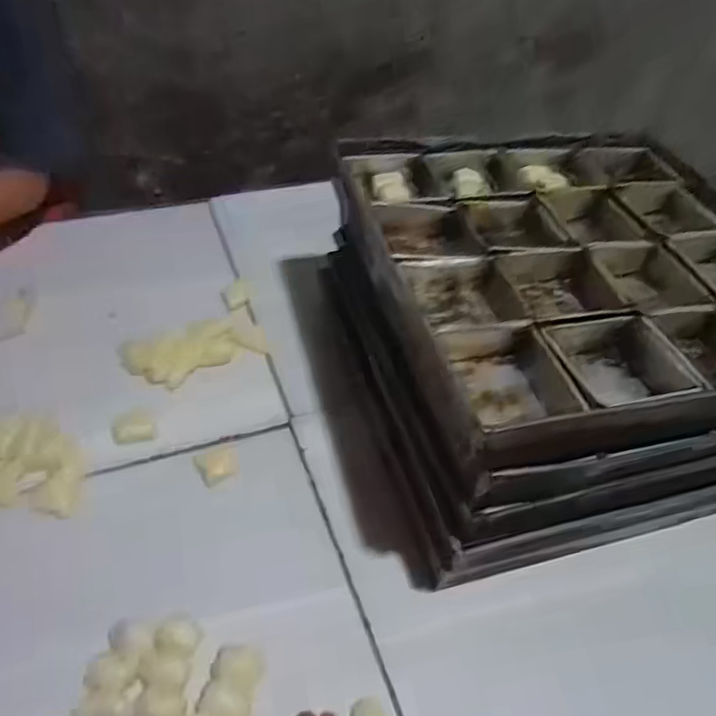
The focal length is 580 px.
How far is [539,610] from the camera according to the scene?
0.771 meters

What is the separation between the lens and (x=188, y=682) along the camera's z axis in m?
0.512

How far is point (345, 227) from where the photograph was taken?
760mm

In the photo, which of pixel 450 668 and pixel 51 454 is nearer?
pixel 51 454

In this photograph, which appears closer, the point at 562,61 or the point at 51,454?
the point at 51,454

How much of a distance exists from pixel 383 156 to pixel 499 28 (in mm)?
962

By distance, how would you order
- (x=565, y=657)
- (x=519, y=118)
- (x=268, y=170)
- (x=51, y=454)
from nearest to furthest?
(x=51, y=454)
(x=565, y=657)
(x=268, y=170)
(x=519, y=118)

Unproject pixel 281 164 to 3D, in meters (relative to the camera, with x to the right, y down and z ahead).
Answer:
(-0.184, -0.466, 1.400)

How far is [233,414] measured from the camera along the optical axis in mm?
739

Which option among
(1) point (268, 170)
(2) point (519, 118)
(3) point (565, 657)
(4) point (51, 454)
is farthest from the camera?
(2) point (519, 118)

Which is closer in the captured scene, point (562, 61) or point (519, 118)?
point (562, 61)

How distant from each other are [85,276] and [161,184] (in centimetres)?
55.2

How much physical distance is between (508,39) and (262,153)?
684mm

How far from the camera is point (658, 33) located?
1.295 m

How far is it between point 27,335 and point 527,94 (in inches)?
52.25

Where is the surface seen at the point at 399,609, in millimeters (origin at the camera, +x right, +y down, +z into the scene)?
(60, 360, 835)

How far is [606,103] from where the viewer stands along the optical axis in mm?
1413

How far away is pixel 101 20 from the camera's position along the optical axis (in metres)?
1.123

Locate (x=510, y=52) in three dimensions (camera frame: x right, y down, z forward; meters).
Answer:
(0.385, -0.774, 1.473)

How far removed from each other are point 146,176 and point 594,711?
4.191 feet

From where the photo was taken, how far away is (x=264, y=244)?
0.955m

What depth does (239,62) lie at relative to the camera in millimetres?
1263

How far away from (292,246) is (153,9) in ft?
2.015
